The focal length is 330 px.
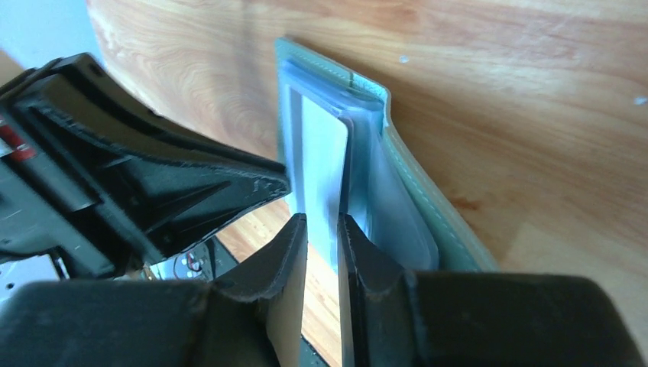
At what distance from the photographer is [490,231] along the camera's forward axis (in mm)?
121

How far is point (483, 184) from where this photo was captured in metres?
0.12

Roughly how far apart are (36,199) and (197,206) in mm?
68

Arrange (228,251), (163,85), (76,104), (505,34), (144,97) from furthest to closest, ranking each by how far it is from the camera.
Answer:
1. (144,97)
2. (228,251)
3. (163,85)
4. (76,104)
5. (505,34)

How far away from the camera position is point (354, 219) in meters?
0.14

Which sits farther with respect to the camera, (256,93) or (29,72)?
(256,93)

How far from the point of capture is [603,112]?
8.5 centimetres

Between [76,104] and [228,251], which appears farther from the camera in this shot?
[228,251]

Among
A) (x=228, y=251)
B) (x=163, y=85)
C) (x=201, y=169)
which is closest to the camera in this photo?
(x=201, y=169)

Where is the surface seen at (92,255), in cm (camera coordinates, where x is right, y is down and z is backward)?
(-10.8, 3.5, -15.4)

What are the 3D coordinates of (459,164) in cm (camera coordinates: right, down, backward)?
(5.1, -0.6, -12.1)

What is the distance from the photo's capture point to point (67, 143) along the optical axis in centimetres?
13.2

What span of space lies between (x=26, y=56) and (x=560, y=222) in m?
0.68

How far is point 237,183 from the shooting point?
179mm

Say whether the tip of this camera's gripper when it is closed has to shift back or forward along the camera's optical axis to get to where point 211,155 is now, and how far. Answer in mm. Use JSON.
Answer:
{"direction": "forward", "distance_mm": 25}

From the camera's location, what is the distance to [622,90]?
3.17 inches

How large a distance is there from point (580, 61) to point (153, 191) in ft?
0.58

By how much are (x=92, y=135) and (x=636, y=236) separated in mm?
187

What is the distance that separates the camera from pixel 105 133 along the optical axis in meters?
0.14

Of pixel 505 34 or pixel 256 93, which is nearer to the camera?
pixel 505 34

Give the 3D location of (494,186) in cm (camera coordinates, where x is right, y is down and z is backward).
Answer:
(6.1, 0.2, -11.4)

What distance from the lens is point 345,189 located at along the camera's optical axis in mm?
138

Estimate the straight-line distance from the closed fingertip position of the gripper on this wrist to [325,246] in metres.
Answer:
0.03

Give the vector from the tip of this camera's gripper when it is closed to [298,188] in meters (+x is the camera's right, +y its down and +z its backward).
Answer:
(-0.006, -0.014, -0.030)

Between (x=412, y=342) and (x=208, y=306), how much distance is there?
0.073 ft

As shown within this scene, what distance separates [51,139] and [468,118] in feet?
0.52

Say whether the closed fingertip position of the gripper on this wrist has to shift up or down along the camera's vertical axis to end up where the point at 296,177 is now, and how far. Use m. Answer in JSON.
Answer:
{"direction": "up", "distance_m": 0.021}
